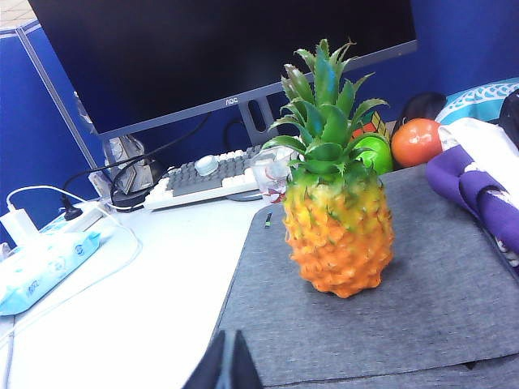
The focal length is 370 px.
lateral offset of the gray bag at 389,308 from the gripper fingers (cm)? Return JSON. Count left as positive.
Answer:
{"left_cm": -11.7}
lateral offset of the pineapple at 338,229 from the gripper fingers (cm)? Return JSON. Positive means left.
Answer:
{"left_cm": -6.8}
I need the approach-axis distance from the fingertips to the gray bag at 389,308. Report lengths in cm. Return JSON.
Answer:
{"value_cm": 16.7}
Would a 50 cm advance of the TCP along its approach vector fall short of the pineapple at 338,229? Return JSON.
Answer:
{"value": false}
